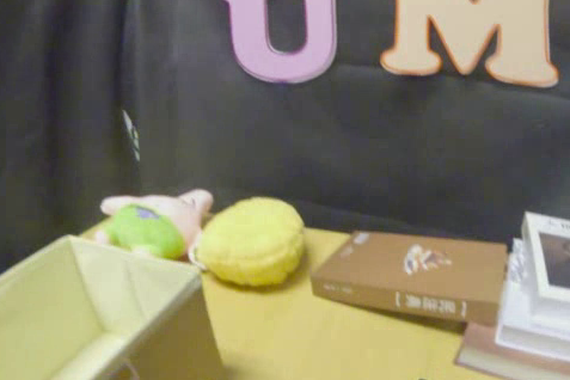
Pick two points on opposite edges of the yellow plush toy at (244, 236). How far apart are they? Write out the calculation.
Actual span ≈ 14.9 cm
Edge pixels: (211, 220), (299, 263)
Span in pixels = sqrt((299 - 211)^2 + (263 - 220)^2) = 98 px
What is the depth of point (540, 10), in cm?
55.4
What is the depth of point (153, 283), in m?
0.34
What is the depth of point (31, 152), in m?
0.68
